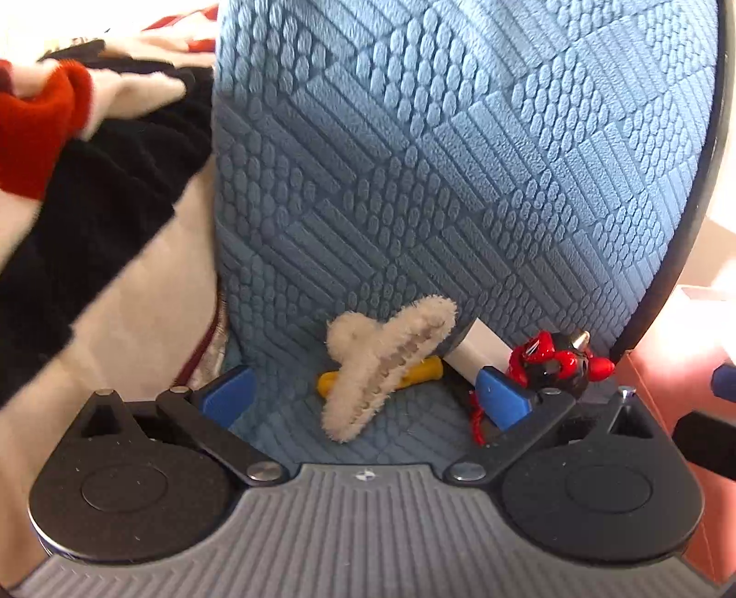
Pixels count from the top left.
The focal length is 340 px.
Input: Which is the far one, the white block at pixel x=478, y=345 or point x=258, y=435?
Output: the white block at pixel x=478, y=345
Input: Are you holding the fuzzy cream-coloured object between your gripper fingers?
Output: No, the fuzzy object is resting on the blue surface beyond your fingers.
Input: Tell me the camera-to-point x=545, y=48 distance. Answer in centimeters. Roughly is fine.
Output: about 16 cm
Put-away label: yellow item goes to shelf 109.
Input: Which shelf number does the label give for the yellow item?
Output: Shelf 109
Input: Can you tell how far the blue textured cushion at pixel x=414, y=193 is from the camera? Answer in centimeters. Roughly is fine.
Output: about 21 cm
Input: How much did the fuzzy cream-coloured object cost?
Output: Can't tell from the photo.
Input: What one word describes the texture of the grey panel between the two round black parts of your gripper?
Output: Ridged
